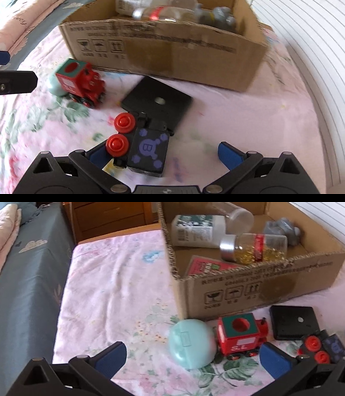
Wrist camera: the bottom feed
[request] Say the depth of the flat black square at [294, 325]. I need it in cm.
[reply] Around 23.3 cm.
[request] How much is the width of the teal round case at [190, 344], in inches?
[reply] That'd be about 2.0 in.
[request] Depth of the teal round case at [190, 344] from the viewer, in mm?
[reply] It's 206 mm away.
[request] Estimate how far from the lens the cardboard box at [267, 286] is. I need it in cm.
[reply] Around 23.1 cm.
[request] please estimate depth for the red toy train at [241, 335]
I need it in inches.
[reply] It's roughly 7.2 in from the lens.
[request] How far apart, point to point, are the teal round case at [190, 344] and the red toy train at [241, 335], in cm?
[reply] Close to 5.4 cm.
